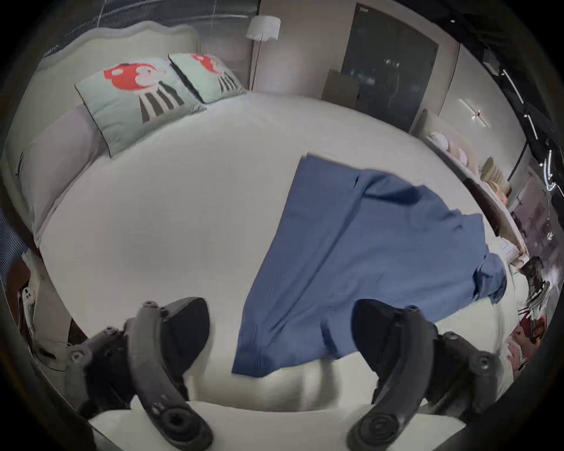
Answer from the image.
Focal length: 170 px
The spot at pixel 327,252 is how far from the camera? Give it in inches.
7.1
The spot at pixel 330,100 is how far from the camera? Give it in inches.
56.9
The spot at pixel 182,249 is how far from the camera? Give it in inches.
6.2
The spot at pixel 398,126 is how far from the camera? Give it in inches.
83.2
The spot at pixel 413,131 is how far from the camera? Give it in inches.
80.0
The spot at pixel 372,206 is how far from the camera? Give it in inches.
9.2
